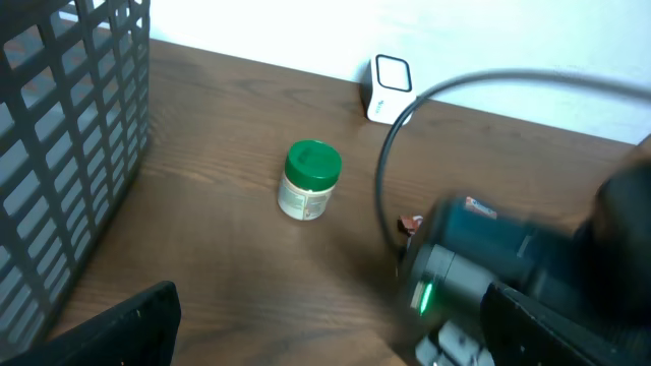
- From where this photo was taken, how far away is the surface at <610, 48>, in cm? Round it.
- Roughly 68cm.
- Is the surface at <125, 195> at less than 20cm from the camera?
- nope
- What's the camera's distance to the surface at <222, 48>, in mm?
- About 638mm from the camera.
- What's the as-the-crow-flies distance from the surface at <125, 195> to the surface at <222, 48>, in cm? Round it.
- I'd say 38cm.
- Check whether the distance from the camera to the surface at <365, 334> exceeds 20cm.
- yep
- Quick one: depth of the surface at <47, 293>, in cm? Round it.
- Around 24cm.
